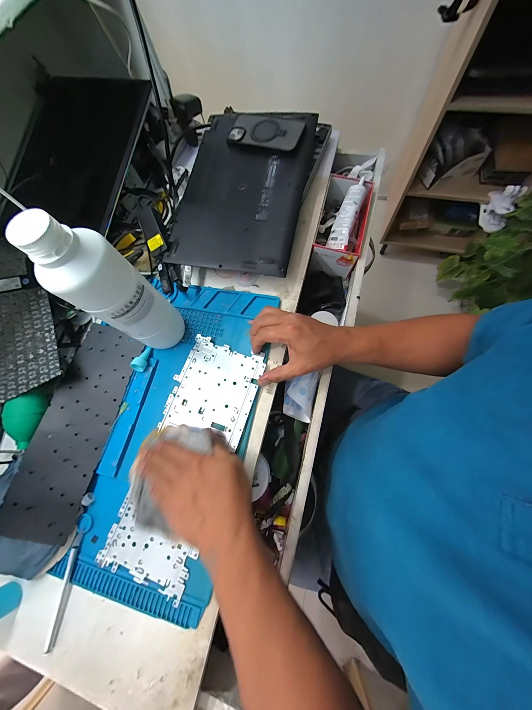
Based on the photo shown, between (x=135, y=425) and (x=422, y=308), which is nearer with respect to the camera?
(x=135, y=425)

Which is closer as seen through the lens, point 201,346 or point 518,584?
point 518,584

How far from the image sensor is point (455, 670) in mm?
156

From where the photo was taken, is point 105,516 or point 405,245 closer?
point 105,516

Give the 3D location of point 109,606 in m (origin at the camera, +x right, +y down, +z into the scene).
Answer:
(-0.207, 0.333, 0.332)

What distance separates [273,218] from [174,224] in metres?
0.193

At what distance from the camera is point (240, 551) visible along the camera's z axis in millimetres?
251

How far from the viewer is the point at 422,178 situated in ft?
2.851

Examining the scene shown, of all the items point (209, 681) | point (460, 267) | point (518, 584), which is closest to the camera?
point (518, 584)

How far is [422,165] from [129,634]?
1365 millimetres

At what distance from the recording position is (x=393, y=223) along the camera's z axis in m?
1.060

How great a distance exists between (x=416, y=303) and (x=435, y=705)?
1.336 metres

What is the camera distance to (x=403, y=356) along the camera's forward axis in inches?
14.39

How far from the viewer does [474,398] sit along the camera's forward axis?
0.226 meters

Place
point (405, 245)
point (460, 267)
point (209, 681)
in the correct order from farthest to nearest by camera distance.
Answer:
point (405, 245)
point (460, 267)
point (209, 681)

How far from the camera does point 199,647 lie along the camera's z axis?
0.312m

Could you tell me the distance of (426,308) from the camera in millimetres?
1205

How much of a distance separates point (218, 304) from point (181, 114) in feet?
1.631

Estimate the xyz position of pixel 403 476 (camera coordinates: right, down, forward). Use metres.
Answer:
(0.142, 0.123, 0.246)

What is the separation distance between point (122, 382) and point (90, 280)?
0.210 m

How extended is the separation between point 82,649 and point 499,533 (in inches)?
19.55

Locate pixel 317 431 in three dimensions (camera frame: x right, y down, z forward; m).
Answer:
(0.082, 0.118, 0.380)

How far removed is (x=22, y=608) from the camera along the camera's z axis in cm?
34.2
